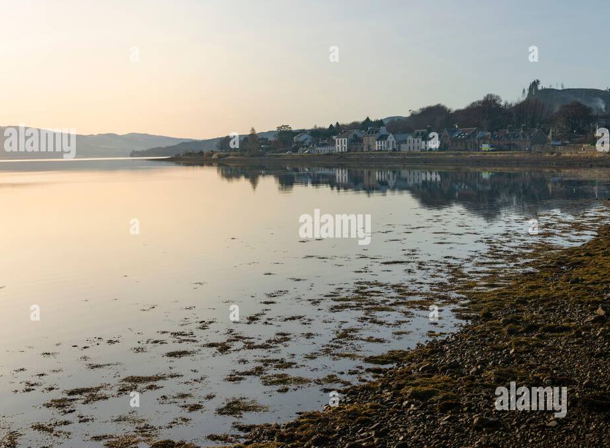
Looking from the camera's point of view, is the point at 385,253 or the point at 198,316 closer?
the point at 198,316

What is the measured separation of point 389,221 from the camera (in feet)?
141

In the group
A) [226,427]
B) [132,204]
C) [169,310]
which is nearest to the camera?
[226,427]

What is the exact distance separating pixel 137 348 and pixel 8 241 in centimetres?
2437

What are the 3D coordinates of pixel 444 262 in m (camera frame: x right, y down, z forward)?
(6.15, 1.70, 26.77)

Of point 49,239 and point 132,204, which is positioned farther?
point 132,204

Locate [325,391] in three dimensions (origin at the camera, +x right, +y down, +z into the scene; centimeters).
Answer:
(43, 352, 1272)

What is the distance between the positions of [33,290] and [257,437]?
16.4 meters

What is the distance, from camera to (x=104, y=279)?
2561 centimetres

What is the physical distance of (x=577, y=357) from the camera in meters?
12.6

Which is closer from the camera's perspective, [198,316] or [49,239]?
[198,316]

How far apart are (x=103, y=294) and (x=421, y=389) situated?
48.4 feet

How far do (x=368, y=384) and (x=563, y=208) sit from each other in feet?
131

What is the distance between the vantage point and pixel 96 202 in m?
64.0

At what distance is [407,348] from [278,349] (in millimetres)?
3335

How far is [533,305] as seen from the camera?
17.9 meters

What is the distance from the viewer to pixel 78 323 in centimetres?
1900

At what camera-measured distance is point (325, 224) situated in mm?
41985

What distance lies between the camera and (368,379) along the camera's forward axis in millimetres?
13208

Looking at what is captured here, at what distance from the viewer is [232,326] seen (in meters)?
18.0

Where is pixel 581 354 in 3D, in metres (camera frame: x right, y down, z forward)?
(5.91, 2.80, 12.74)

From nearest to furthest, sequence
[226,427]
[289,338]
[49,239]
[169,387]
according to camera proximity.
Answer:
[226,427] < [169,387] < [289,338] < [49,239]

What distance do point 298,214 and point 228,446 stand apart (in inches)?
1506
